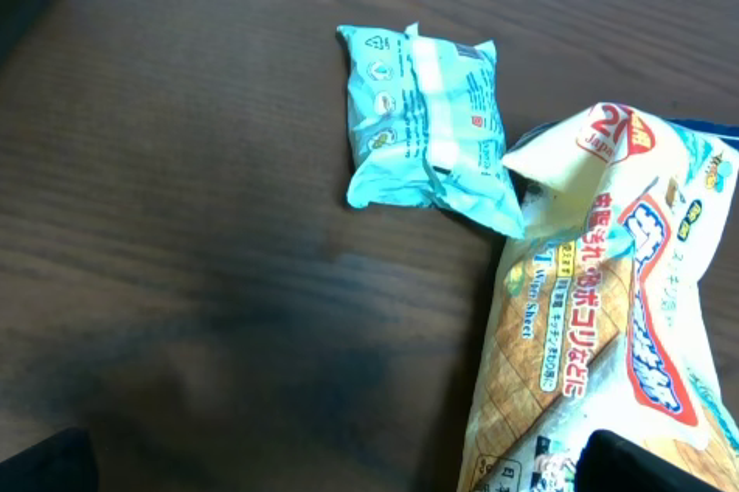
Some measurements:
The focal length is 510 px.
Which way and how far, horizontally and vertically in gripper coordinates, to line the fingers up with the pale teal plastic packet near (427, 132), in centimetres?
It's 4.2 centimetres right and 3.3 centimetres up.

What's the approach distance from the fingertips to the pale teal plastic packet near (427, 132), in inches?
Approx. 6.1 inches.

